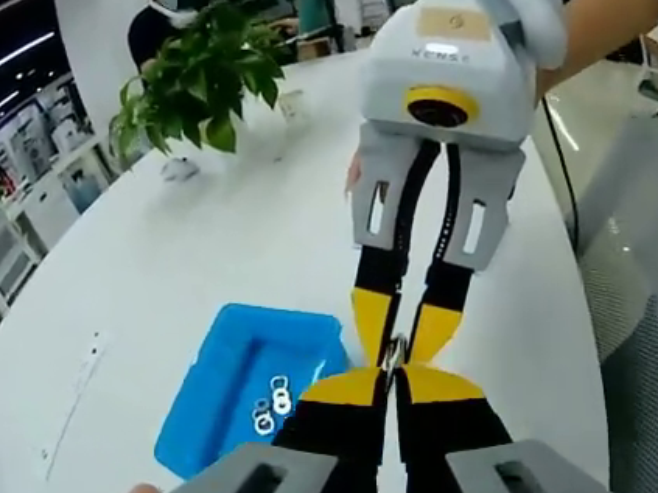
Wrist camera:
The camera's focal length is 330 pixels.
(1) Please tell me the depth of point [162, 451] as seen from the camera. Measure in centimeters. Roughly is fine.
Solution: 20 cm
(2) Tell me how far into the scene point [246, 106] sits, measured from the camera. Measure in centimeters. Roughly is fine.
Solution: 109 cm
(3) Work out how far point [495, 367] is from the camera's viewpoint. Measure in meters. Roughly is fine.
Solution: 0.23 m
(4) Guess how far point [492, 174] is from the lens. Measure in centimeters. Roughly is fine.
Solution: 14 cm
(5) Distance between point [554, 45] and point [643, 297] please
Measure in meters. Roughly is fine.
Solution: 0.28 m
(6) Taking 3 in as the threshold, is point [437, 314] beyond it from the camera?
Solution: Yes
